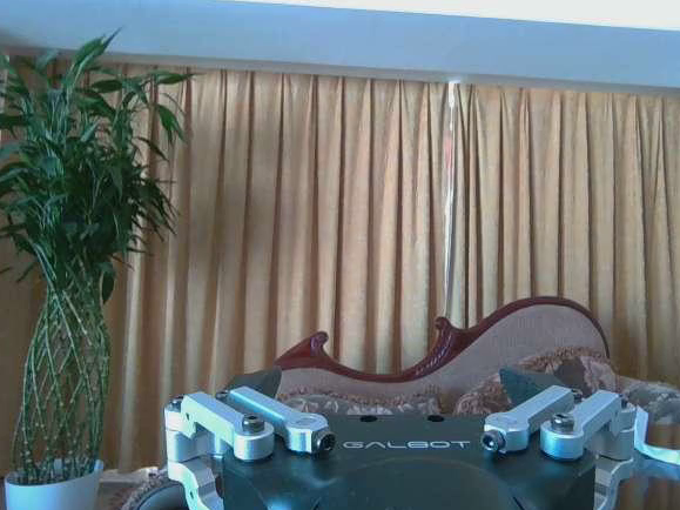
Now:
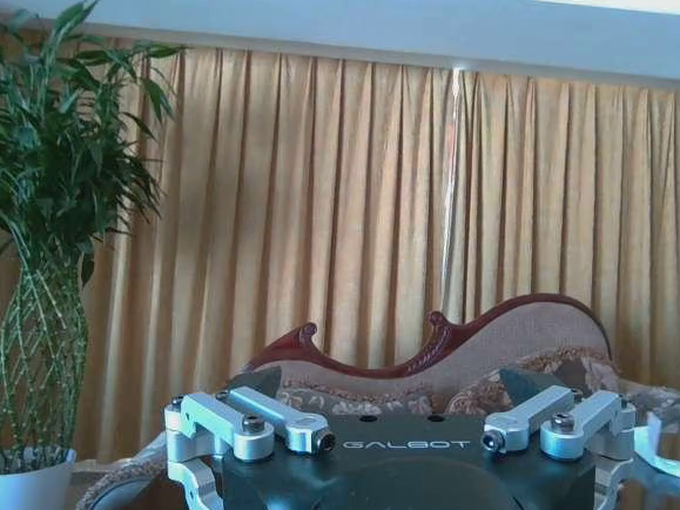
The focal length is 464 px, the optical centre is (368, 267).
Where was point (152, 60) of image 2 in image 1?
[161, 86]
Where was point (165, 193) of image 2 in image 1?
[177, 211]
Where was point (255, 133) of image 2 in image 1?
[260, 150]
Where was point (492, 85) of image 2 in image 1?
[486, 96]
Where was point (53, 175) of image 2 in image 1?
[75, 200]
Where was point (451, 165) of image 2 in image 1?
[450, 174]
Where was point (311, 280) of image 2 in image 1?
[319, 290]
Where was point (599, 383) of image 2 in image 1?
[597, 380]
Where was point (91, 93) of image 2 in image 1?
[105, 119]
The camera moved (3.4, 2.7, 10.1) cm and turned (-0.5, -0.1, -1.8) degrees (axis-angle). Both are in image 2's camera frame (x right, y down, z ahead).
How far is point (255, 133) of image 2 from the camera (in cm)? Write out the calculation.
In image 1: (260, 150)
Lens distortion: small
Without the rotation = (260, 150) rotated by (0.5, 0.1, 1.8) degrees = (264, 142)
Shift in x = 264 − 255 = 9 px, too small to triangulate
Depth by eye ≈ 255.7 cm
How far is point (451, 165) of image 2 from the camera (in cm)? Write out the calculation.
In image 1: (450, 174)
Lens distortion: small
Without the rotation = (450, 174) rotated by (0.5, 0.1, 1.8) degrees = (454, 172)
Shift in y = 172 − 165 = 7 px, too small to triangulate
Depth by eye ≈ 262.9 cm
